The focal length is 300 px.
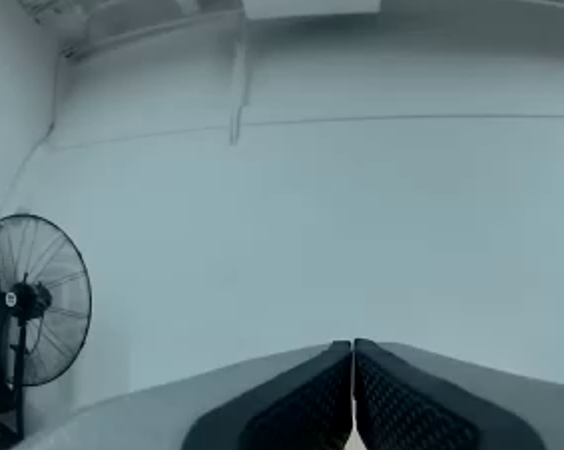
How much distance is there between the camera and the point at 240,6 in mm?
1830

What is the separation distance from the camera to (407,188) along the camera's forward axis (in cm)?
136.5

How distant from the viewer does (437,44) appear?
61.39 inches

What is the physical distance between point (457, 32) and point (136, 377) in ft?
9.214

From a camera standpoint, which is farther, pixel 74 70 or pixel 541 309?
pixel 74 70

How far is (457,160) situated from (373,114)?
1.704 ft

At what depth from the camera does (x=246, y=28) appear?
183.4 cm

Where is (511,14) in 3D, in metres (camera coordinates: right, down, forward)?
(1.628, -1.540, 1.482)

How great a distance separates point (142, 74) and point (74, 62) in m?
0.861

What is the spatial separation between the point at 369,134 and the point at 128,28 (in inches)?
85.48

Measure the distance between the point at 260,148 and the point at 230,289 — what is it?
757 mm

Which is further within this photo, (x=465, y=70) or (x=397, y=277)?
(x=465, y=70)

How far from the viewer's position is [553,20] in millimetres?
1383

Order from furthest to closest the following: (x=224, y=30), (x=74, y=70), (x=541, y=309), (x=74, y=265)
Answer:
1. (x=74, y=70)
2. (x=224, y=30)
3. (x=74, y=265)
4. (x=541, y=309)

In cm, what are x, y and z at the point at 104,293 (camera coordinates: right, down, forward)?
(-100.1, 39.4, 163.0)

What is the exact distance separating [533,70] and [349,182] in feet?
4.738

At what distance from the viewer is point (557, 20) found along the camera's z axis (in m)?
1.374

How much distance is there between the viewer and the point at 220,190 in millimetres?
1617

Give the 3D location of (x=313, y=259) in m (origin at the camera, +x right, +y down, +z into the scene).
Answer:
(0.144, 0.163, 1.391)

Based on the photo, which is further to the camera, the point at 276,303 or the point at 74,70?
the point at 74,70

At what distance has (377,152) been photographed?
4.768 ft

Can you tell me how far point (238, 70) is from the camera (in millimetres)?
1760

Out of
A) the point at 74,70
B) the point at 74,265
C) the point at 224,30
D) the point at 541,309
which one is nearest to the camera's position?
the point at 541,309
